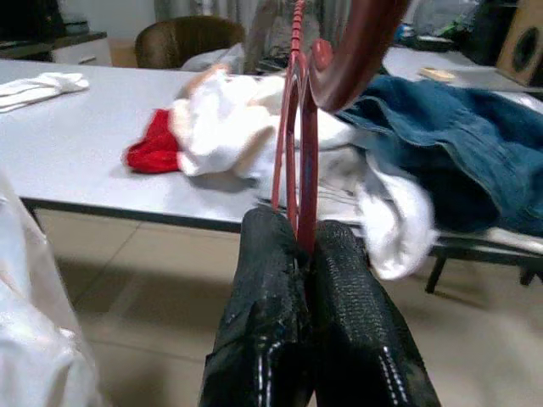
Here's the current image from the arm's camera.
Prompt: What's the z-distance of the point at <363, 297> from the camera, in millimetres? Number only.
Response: 62

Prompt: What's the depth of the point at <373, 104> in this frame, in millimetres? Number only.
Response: 348

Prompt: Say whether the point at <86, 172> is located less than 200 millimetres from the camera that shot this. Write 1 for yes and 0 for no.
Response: 0

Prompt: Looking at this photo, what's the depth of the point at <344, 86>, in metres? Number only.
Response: 0.060

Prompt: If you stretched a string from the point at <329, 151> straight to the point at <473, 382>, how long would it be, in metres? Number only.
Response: 0.910

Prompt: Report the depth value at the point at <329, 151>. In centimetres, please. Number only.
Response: 37.1

